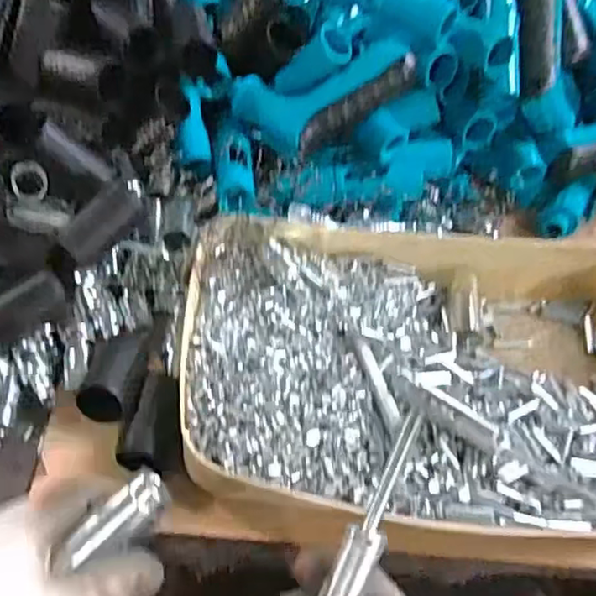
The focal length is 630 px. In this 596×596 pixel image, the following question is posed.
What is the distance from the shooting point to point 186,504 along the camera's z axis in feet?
1.225

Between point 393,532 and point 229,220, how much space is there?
24.8cm

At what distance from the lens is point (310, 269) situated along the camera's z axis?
0.488 metres

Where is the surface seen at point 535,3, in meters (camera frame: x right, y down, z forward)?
(0.182, -0.224, 0.560)

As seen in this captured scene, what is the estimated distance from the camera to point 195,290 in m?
0.440

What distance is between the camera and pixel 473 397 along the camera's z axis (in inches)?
17.34

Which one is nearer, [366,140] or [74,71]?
[74,71]

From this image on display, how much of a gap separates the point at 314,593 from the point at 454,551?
163 mm

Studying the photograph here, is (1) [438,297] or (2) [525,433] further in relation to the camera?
(1) [438,297]

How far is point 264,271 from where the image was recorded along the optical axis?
47.8 centimetres

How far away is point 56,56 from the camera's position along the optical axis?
47.3cm

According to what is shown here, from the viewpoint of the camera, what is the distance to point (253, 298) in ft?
1.533

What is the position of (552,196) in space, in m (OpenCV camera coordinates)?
(0.217, -0.083, 0.597)

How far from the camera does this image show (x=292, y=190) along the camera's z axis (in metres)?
0.508

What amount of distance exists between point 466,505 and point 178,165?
33.2 cm

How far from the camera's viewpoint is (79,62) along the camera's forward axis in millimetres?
469

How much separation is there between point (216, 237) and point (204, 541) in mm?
218

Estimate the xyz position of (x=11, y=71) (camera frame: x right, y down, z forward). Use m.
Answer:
(-0.217, -0.168, 0.481)

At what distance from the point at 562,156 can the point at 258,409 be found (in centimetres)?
36.3

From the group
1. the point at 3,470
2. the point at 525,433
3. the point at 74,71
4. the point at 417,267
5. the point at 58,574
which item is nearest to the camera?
the point at 58,574

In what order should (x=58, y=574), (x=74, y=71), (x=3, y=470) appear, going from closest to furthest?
(x=58, y=574) < (x=3, y=470) < (x=74, y=71)

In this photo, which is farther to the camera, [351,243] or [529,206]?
[529,206]

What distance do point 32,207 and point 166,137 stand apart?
0.117 meters
